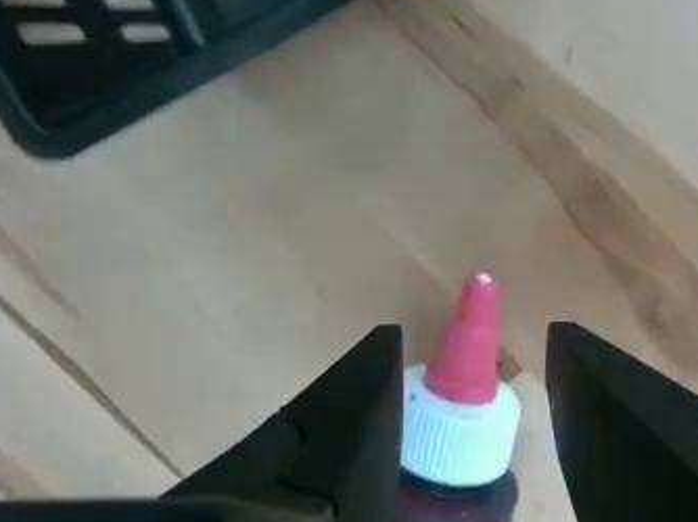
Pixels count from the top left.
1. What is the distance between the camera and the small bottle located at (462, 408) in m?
The small bottle located at (462, 408) sits about 0.140 m away.
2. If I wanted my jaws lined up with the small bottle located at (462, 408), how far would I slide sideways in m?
For the small bottle located at (462, 408): 0.003 m left.
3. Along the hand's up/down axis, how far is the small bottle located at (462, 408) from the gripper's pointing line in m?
Approximately 0.024 m down.
